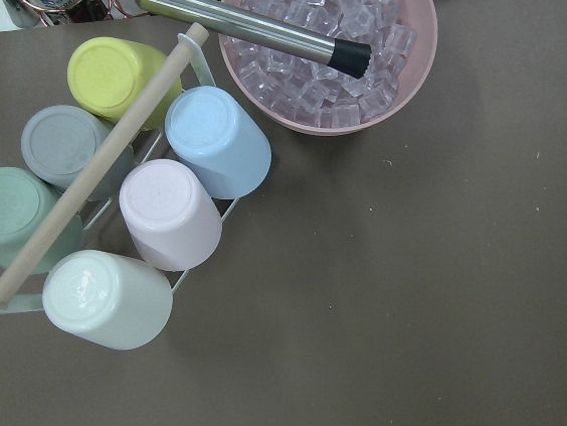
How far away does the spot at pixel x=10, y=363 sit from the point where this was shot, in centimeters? 46.9 cm
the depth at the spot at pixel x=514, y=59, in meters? 0.519 m
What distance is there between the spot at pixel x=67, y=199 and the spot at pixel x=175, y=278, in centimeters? 18.5 cm
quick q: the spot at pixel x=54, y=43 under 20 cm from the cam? No
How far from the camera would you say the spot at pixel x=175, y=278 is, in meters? 0.481 m
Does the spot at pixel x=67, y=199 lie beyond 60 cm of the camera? No
